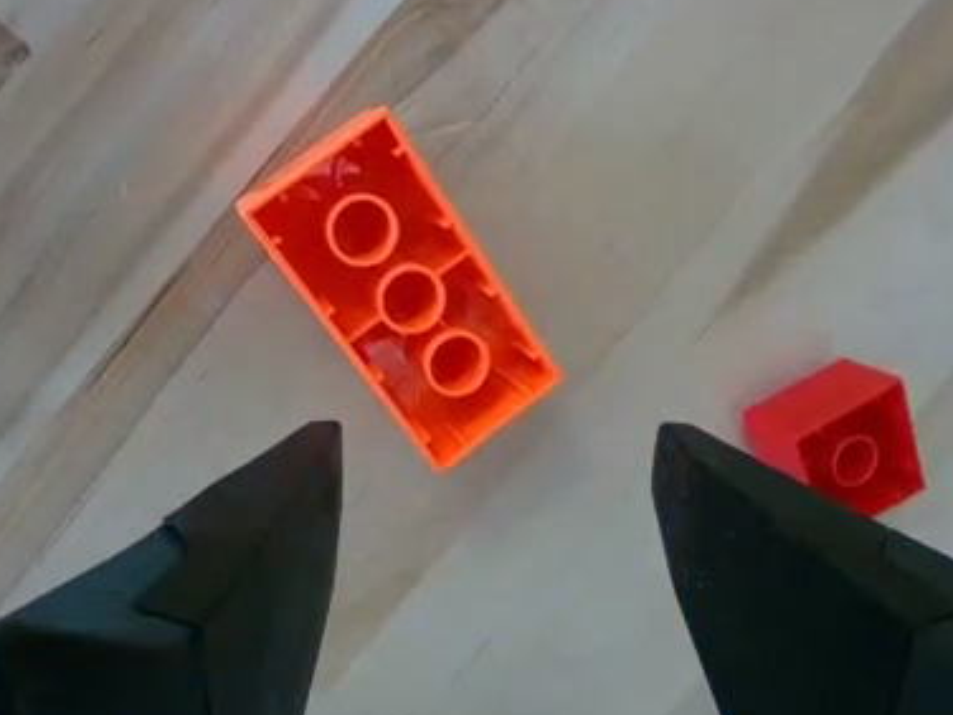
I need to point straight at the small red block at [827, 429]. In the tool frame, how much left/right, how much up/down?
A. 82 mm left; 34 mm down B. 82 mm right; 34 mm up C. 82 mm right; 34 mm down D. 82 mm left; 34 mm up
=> C.
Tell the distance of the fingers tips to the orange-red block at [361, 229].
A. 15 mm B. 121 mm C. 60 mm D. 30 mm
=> C.
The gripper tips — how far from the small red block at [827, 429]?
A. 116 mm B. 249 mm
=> A.
